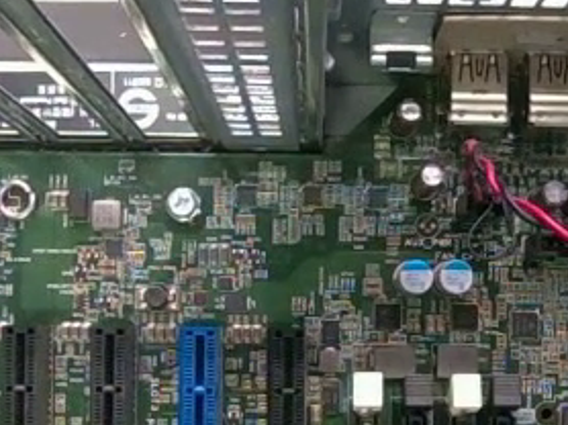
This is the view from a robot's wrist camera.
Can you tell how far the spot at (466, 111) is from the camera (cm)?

I'd estimate 18.4 cm.

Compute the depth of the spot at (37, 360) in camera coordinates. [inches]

Around 7.6 in.

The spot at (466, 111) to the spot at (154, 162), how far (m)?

That's roughly 0.075 m.

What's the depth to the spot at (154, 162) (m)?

About 0.201 m.

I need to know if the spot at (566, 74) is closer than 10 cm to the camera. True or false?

false

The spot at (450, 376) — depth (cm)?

Roughly 18.3 cm from the viewpoint.

